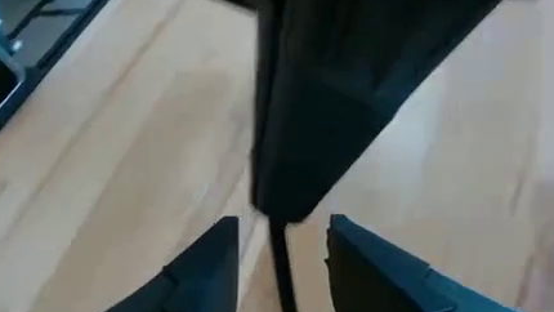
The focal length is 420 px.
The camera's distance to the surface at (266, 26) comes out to 9.6 centimetres.
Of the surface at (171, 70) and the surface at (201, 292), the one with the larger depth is the surface at (171, 70).
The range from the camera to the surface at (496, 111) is 17.5 centimetres.
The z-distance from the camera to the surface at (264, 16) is 9.7 centimetres.
